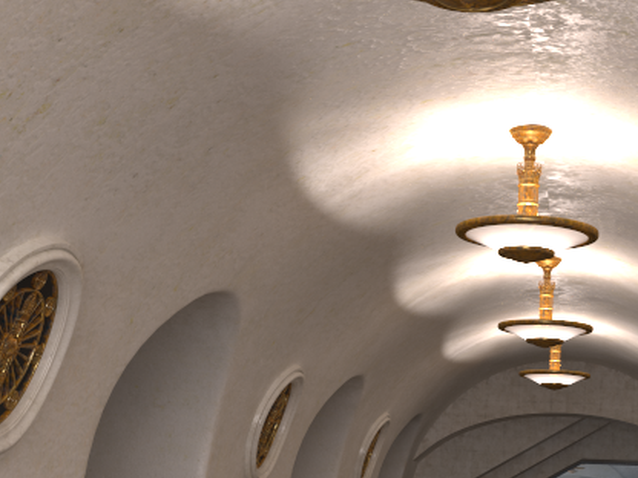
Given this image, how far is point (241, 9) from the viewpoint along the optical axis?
6.77 meters

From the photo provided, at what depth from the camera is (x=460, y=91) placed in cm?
872

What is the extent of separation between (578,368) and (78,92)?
17950 millimetres

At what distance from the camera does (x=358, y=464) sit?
18.3 meters

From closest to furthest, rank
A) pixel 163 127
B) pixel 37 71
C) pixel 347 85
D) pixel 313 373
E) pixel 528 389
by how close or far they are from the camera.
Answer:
1. pixel 37 71
2. pixel 163 127
3. pixel 347 85
4. pixel 313 373
5. pixel 528 389

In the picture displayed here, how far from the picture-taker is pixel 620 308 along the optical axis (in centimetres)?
1663

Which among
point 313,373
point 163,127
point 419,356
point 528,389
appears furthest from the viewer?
point 528,389

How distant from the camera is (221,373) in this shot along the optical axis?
36.9 feet

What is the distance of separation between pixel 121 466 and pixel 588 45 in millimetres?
5791

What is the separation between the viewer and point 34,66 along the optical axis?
6.12 meters

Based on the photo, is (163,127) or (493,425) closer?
(163,127)

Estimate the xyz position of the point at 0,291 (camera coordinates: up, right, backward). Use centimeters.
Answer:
(-27, -153, -686)

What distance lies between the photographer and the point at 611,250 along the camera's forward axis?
43.7 feet

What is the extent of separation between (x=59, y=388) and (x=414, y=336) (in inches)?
347

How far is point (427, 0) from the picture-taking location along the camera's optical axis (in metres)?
4.90

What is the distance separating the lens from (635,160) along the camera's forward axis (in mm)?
9862

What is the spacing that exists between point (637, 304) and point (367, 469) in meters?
5.20

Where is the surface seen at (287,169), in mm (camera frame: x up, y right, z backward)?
(452, -197, -9073)

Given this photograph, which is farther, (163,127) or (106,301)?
(106,301)

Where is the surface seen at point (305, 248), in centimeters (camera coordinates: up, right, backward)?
(-8, -10, -1079)

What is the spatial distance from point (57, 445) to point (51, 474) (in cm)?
18

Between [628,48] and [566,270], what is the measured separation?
7.39 metres

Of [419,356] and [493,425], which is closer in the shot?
[419,356]
